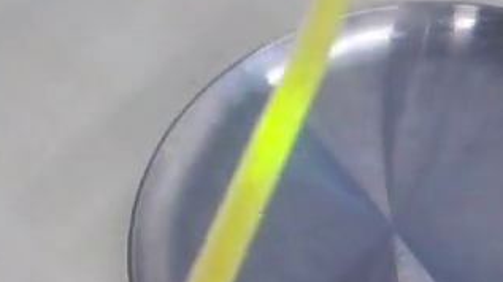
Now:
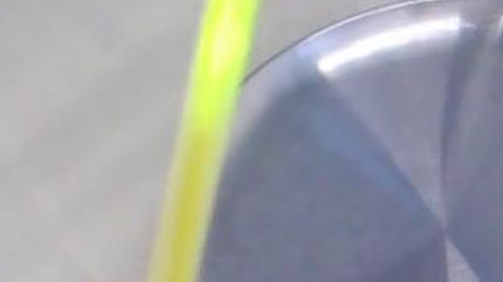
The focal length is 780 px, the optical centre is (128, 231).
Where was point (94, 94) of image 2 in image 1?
[50, 121]
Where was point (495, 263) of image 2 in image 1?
[440, 254]
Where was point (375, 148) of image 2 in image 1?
[321, 155]
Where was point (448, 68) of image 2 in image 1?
[383, 76]
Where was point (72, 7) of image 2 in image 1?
[22, 39]
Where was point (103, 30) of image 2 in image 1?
[55, 60]
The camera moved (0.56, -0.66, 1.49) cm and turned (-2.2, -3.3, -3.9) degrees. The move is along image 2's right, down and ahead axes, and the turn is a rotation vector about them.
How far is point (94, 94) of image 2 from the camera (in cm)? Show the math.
Match in image 1: (50, 121)
Lens distortion: small
With the camera's turn undone = (50, 121) rotated by (2.2, 3.3, 3.9) degrees = (103, 87)
Disparity in x = 103 - 94 = 9 px, too small to triangulate
Depth ≈ 48.0 cm
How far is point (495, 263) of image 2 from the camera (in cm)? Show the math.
Match in image 1: (440, 254)
Lens distortion: small
With the camera's turn undone = (440, 254) rotated by (2.2, 3.3, 3.9) degrees = (492, 247)
Disparity in y = 247 - 263 = -16 px
Pixels from centre = 247 - 231 = 16 px
Depth = (focal length · move down - pixels from centre · move ahead) / disparity = (780 · (-0.66) - 16 · 1.49) / (-16) = (-514.8 - 23.84) / (-16) = -538.64 / (-16) = 33.7 cm
